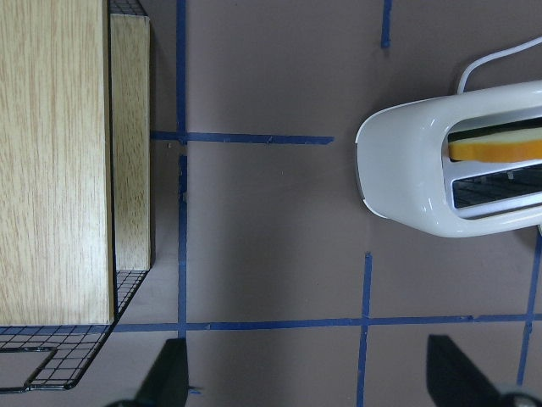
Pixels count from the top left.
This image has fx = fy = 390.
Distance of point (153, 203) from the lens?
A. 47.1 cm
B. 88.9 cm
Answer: A.
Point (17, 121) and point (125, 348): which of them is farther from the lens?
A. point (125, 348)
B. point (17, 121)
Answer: A.
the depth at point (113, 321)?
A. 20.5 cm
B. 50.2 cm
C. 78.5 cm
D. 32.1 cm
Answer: D.
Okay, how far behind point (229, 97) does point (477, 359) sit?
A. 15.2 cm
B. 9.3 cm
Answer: B.
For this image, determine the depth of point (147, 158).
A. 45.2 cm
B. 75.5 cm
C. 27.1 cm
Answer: A.
